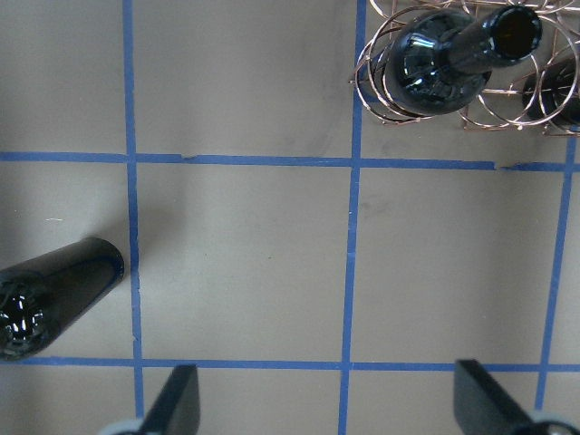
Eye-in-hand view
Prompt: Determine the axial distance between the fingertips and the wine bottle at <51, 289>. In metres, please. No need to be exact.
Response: 0.18

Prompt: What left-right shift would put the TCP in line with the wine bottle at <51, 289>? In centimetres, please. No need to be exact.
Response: left by 21

